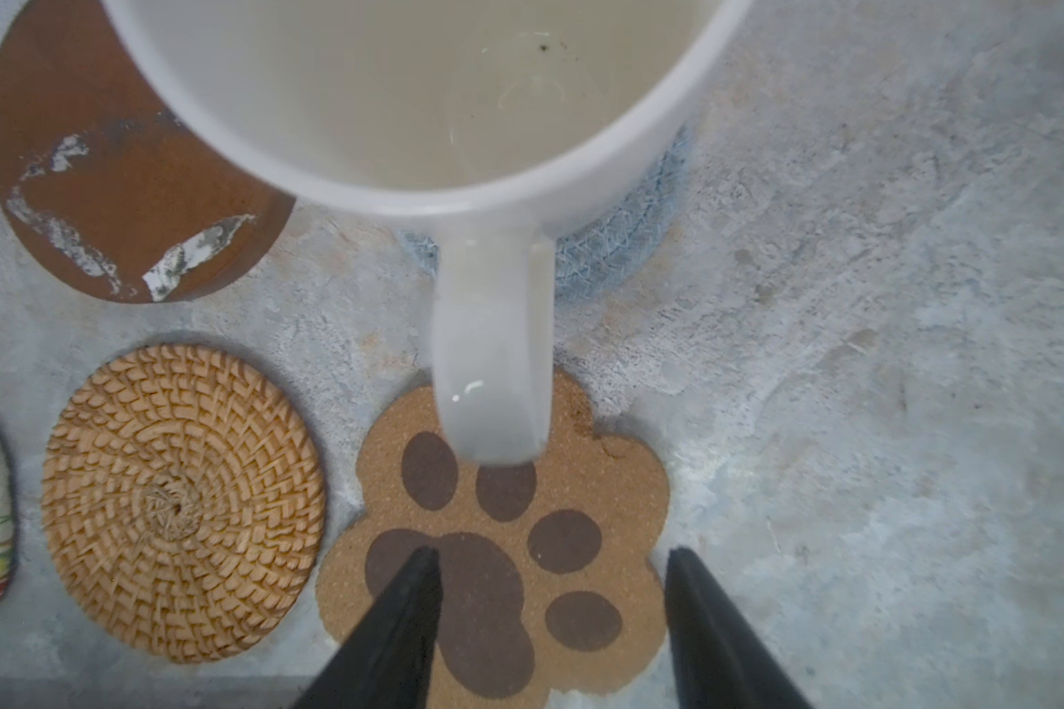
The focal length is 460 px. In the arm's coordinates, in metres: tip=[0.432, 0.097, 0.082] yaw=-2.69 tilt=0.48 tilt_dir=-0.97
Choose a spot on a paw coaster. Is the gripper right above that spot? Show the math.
Paw coaster: pixel (543, 531)
Where the gripper would land: (560, 472)
Gap right in the image ≈ -0.006 m
Gap up in the image ≈ -0.019 m
Image right, in the arm's axes = (cos(yaw), sin(yaw)) = (cos(-2.69), sin(-2.69)) = (-0.900, -0.436)
Image up, in the arm's axes = (-sin(yaw), cos(yaw)) = (0.436, -0.900)
Move = gap right × image right + gap up × image up = -0.006 × (-0.900, -0.436) + (-0.019) × (0.436, -0.900) = (-0.003, 0.020) m
Target = tip + move = (0.432, 0.097) + (-0.003, 0.020) = (0.429, 0.117) m
Distance to move = √((-0.003)² + 0.020²) = 0.02022 m
Lined up (within 0.02 m)? 0.02022 ≥ 0.02, so no
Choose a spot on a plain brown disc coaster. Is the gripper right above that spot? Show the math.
Plain brown disc coaster: pixel (133, 212)
Where the gripper would land: (560, 472)
Gap right in the image ≈ -0.143 m
Gap up in the image ≈ 0.081 m
Image right, in the arm's axes = (cos(yaw), sin(yaw)) = (cos(-2.69), sin(-2.69)) = (-0.900, -0.436)
Image up, in the arm's axes = (-sin(yaw), cos(yaw)) = (0.436, -0.900)
Move = gap right × image right + gap up × image up = -0.143 × (-0.900, -0.436) + 0.081 × (0.436, -0.900) = (0.164, -0.011) m
Target = tip + move = (0.432, 0.097) + (0.164, -0.011) = (0.596, 0.086) m
Distance to move = √(0.164² + (-0.011)²) = 0.164 m
Lined up (within 0.02 m)? 0.164 ≥ 0.02, so no
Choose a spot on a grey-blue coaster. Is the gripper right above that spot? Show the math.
Grey-blue coaster: pixel (608, 249)
Where the gripper would land: (560, 472)
Gap right in the image ≈ 0.015 m
Gap up in the image ≈ 0.068 m
Image right, in the arm's axes = (cos(yaw), sin(yaw)) = (cos(-2.69), sin(-2.69)) = (-0.900, -0.436)
Image up, in the arm's axes = (-sin(yaw), cos(yaw)) = (0.436, -0.900)
Move = gap right × image right + gap up × image up = 0.015 × (-0.900, -0.436) + 0.068 × (0.436, -0.900) = (0.016, -0.068) m
Target = tip + move = (0.432, 0.097) + (0.016, -0.068) = (0.448, 0.029) m
Distance to move = √(0.016² + (-0.068)²) = 0.070 m
Lined up (within 0.02 m)? 0.070 ≥ 0.02, so no
